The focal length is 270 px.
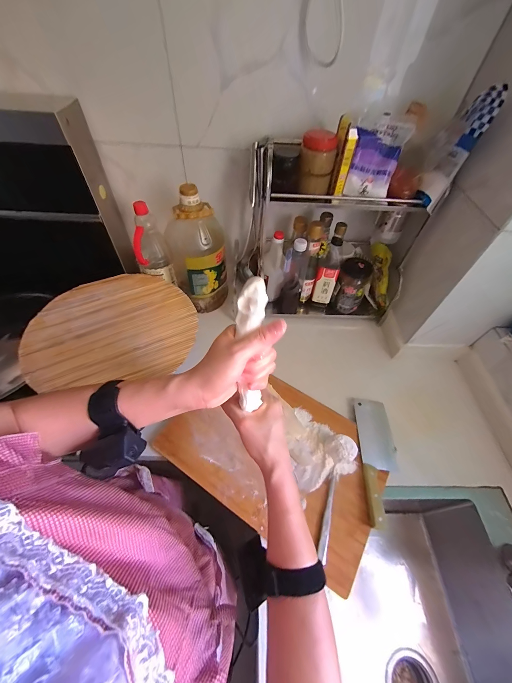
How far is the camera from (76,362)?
58.9 cm

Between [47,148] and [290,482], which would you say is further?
[47,148]

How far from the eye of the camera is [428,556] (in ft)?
2.229

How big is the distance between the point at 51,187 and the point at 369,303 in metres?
0.931

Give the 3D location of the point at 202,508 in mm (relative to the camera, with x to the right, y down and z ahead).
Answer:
(-134, 419, 673)

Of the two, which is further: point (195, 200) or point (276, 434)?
point (195, 200)

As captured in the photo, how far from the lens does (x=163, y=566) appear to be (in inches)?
10.84

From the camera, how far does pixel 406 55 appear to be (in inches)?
44.89

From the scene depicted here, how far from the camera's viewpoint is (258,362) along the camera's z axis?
1.032ft

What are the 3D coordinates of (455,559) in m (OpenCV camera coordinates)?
(0.475, 0.518, 0.639)

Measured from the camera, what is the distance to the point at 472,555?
61.6 cm

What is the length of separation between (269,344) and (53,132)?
62.8 centimetres

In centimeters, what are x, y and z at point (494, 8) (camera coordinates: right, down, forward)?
(41.8, -58.3, 47.0)

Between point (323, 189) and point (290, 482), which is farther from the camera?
point (323, 189)

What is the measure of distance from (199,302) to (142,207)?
28.3 centimetres

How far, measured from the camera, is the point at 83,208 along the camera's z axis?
71.6 centimetres

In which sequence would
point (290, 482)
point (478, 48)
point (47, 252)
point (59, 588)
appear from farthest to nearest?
point (47, 252), point (478, 48), point (290, 482), point (59, 588)

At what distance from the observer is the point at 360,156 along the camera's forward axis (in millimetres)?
591

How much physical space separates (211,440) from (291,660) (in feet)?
1.247

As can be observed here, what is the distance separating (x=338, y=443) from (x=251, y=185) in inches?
24.02

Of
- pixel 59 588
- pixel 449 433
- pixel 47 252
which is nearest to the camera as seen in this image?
pixel 59 588

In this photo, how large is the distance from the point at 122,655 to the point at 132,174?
84.9 centimetres

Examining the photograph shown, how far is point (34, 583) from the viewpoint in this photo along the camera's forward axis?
0.170 metres
